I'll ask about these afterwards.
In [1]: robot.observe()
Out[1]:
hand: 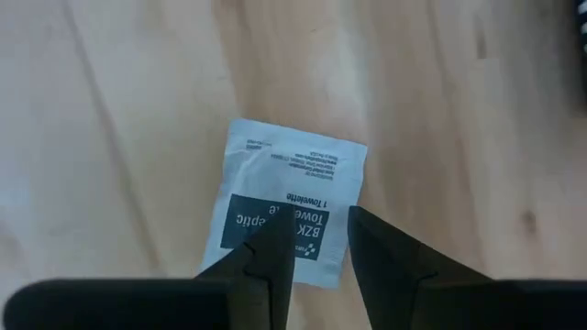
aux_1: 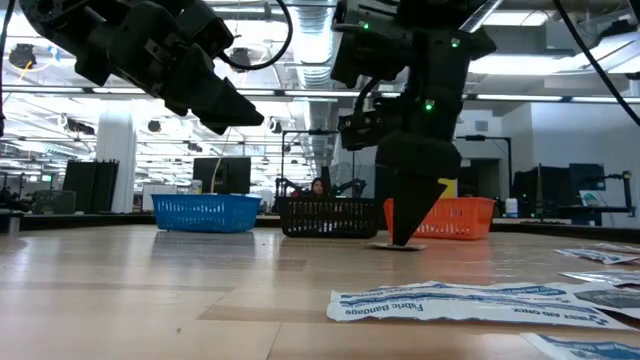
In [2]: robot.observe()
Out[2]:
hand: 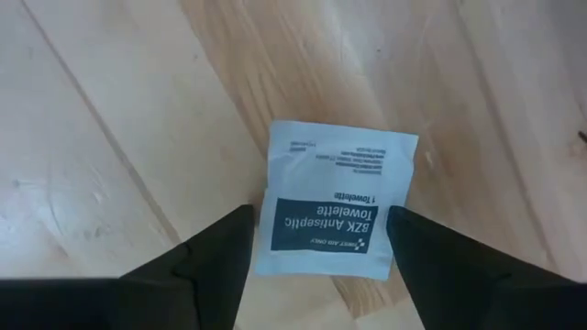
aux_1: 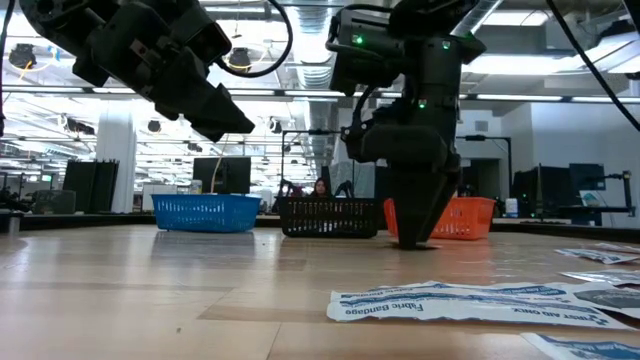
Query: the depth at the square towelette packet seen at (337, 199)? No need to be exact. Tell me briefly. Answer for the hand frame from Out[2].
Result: Close to 10cm.
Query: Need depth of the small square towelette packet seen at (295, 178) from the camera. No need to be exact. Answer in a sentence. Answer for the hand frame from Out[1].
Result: I'd say 10cm.
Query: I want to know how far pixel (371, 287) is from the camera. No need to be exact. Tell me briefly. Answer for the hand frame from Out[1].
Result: Close to 8cm.
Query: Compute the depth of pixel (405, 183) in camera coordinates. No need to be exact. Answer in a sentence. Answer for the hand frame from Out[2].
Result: I'd say 10cm.
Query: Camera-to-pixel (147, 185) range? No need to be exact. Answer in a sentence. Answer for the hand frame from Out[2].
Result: Pixel (147, 185) sits about 10cm away.
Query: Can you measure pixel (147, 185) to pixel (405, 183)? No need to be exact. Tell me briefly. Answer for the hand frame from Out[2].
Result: About 9cm, straight-line.
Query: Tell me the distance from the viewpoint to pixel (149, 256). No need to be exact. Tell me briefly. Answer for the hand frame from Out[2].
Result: Maybe 11cm.
